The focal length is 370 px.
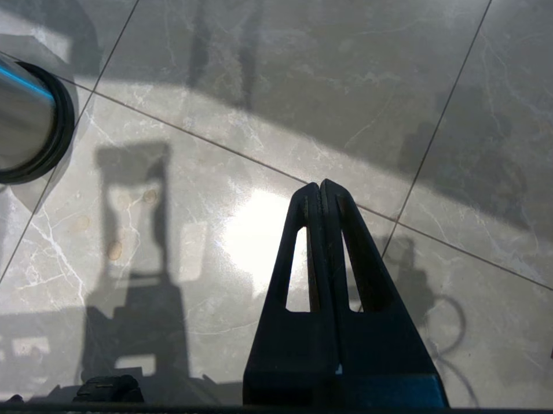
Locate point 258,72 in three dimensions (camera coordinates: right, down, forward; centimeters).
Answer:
(-3.1, -24.1, 66.8)

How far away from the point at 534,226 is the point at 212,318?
22.17 inches

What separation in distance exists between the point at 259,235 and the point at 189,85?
0.301m

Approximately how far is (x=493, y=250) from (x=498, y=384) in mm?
216

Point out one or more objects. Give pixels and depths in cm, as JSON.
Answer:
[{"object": "trash bin", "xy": [11, 126], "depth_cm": 59.0}]

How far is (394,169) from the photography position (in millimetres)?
626

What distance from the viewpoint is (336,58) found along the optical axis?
25.86 inches

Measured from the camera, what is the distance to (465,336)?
1.930 ft

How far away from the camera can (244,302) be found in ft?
2.072

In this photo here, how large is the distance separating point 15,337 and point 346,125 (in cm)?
69.2

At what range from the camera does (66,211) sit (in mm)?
678

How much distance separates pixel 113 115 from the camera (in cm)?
68.6

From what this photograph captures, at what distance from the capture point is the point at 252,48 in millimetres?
674

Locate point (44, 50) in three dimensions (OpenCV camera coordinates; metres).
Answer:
(-0.436, -0.294, 0.711)

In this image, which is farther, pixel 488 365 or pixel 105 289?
pixel 105 289

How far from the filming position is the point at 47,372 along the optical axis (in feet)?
2.145

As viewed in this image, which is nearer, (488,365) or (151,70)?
(488,365)
